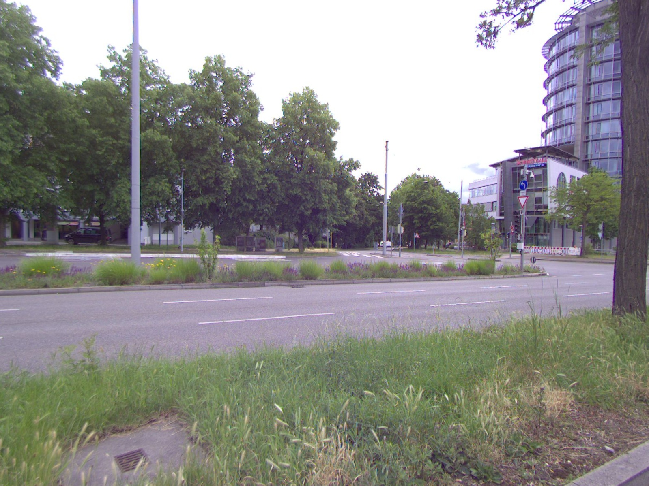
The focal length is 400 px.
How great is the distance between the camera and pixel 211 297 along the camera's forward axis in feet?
34.5

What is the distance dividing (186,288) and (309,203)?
75.4ft

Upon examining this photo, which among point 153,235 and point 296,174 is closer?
point 296,174

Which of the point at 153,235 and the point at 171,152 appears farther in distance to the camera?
the point at 153,235

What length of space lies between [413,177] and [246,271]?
2133 inches

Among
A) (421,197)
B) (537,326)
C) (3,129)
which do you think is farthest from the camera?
(421,197)

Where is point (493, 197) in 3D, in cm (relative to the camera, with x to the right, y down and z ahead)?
(3008, -786, 7306)

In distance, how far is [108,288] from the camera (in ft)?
38.7

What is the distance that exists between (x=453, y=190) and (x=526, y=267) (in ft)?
145

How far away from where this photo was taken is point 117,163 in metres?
28.3

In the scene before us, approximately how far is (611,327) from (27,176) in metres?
29.2

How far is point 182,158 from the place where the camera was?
102 ft

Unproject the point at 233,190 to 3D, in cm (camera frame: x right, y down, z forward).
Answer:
(-734, -408, 3179)

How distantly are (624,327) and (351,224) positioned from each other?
70296mm

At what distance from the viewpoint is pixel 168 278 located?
44.2 feet

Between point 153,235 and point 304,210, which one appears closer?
point 304,210

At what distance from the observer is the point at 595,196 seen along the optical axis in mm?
45925

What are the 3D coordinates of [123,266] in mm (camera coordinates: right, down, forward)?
(-6527, 745, 12624)

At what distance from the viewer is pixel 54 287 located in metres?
11.1

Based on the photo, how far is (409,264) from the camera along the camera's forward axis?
1969 cm

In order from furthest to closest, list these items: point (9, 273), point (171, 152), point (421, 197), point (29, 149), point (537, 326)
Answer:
point (421, 197) → point (171, 152) → point (29, 149) → point (9, 273) → point (537, 326)

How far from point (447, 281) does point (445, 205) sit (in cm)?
4797

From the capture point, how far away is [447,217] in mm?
62721
